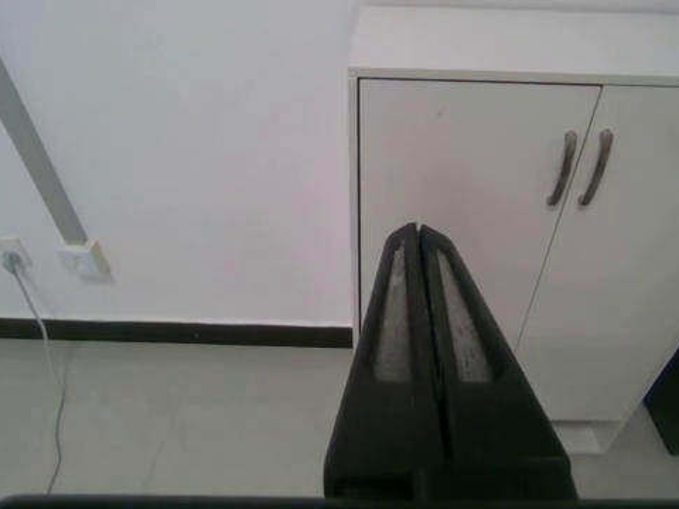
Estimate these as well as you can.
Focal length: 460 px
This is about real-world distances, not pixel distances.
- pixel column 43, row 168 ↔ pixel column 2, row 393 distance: 0.625 metres
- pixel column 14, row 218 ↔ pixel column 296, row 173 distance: 0.642 metres
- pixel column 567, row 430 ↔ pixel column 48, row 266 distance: 1.288 metres
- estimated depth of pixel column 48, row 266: 1.157 metres
